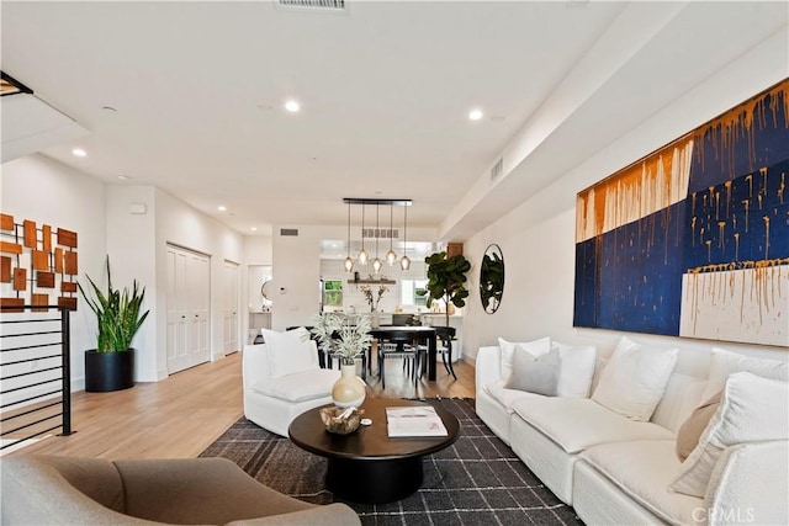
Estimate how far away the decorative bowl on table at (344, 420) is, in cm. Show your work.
Endpoints: (320, 415), (363, 418)
Actual size ≈ 26.8 cm
Size in pixels = √((363 - 320)² + (418 - 415)²) = 43 px
Focal length ≈ 400 px
Distance from the camera = focal length × actual size / size in pixels = 400 × 26.8 / 43 = 249.3 cm
